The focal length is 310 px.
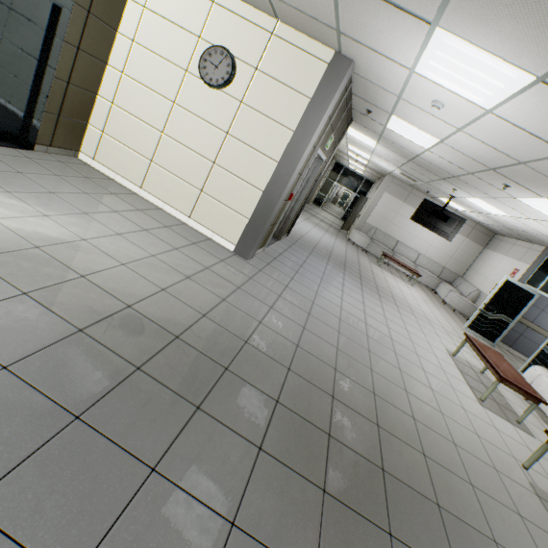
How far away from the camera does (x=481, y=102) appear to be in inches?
129

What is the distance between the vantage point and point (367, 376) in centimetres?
373

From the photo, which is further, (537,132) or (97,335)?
(537,132)

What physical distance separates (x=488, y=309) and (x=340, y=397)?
8176mm

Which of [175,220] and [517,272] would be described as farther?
[517,272]

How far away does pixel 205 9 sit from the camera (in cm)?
438

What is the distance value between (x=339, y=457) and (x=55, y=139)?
5.87 m

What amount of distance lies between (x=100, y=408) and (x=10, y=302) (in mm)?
1036

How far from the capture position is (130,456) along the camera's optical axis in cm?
171

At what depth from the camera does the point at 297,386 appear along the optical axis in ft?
9.55

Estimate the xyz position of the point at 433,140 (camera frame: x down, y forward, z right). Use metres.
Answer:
(-2.45, 5.42, 2.92)

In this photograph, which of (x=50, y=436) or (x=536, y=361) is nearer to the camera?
(x=50, y=436)

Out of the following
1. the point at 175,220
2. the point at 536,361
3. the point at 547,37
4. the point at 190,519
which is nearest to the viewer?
the point at 190,519

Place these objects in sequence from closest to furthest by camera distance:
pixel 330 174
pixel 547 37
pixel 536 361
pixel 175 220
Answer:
pixel 547 37, pixel 175 220, pixel 536 361, pixel 330 174

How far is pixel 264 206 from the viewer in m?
4.84

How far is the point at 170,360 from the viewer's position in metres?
2.43

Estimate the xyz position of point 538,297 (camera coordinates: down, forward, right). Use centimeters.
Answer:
(72, 920, 819)

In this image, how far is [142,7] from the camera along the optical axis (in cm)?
458

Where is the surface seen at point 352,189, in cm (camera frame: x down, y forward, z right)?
(-581, 2072, 542)

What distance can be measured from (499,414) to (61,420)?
5.67 metres

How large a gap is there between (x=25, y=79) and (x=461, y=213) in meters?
13.5

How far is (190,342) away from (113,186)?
12.0 ft

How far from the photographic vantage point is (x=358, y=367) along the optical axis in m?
3.80
